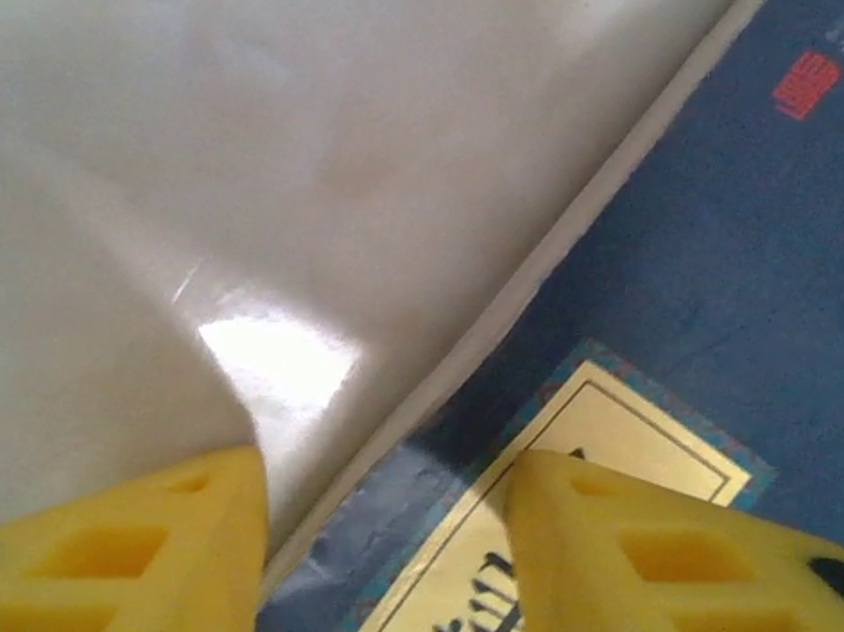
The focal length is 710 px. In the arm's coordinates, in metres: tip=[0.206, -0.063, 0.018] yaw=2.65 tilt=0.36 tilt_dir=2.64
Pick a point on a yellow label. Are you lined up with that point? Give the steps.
Yellow label: pixel (454, 602)
Going straight down, the gripper lands at: (390, 485)
Error right in the picture ≈ 0.007 m
Error up in the picture ≈ -0.020 m
Picture right, in the arm's axes = (cos(yaw), sin(yaw)) = (cos(2.65), sin(2.65)) = (-0.882, 0.472)
Picture up, in the arm's axes = (-sin(yaw), cos(yaw)) = (-0.472, -0.882)
Move = error right × picture right + error up × picture up = 0.007 × (-0.882, 0.472) + (-0.020) × (-0.472, -0.882) = (0.003, 0.021) m
New position = tip + move = (0.206, -0.063) + (0.003, 0.021) = (0.209, -0.042) m
Length of the move = √(0.003² + 0.021²) = 0.021 m
Lined up (within 0.02 m)? 0.021 ≥ 0.02, so no
